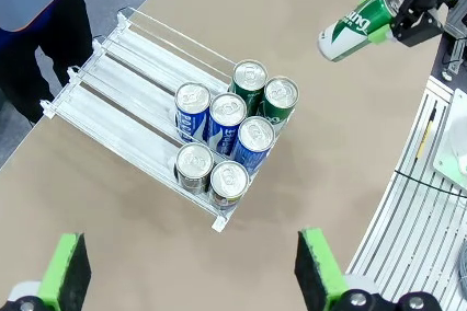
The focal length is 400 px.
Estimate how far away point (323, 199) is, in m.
0.64
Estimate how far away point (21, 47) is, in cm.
87.5
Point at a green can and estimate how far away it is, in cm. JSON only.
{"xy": [249, 71], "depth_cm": 57.3}
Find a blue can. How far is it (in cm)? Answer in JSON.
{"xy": [193, 96], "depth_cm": 55.7}
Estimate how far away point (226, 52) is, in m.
0.75
